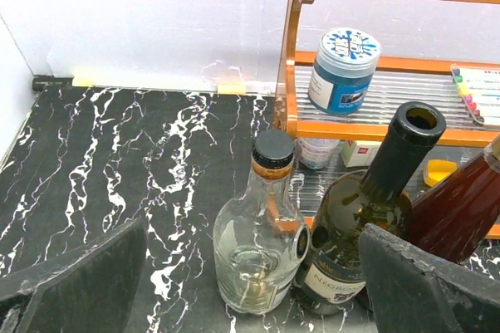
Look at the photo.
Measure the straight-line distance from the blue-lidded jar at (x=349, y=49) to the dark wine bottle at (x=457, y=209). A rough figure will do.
About 7 in
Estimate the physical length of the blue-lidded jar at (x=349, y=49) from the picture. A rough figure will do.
About 4 in
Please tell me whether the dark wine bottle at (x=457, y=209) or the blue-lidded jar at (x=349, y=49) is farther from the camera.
The blue-lidded jar
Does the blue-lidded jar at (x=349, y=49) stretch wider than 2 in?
Yes
